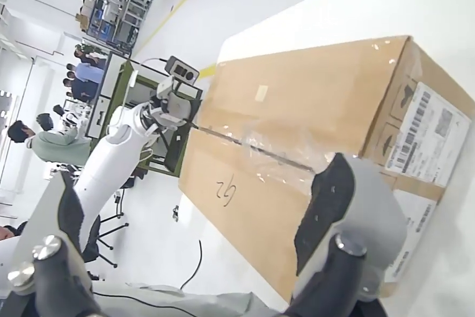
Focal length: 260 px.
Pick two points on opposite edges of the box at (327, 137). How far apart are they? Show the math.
Actual span ≈ 24.7 cm
Edges: (269, 282), (366, 40)
Span in the image = √((366 − 269)² + (282 − 40)²) = 261 px
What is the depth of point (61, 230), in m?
0.087
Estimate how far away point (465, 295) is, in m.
0.230
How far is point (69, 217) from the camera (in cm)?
9.6
